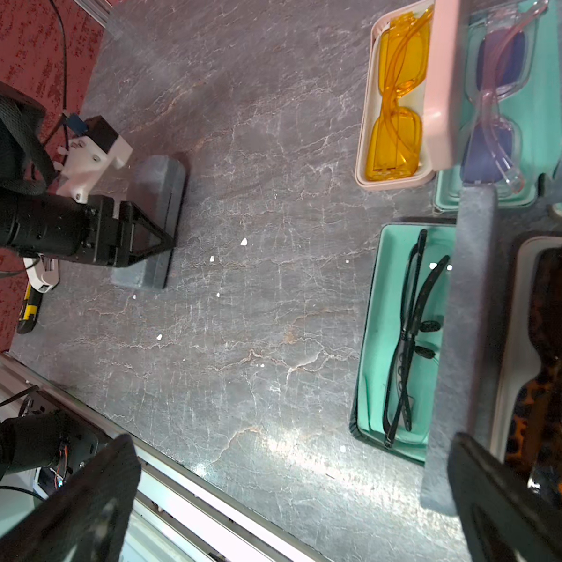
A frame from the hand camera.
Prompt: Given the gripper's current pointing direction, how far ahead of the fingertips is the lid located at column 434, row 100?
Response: Close to 15.2 centimetres.

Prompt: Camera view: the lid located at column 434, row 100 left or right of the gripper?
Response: Should be right.

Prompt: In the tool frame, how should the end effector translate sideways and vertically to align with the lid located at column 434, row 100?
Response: You'd move 8.5 centimetres right and 9.1 centimetres up.

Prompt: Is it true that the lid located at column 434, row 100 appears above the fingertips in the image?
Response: Yes.

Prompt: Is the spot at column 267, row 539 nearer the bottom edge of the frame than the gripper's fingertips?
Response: Yes.

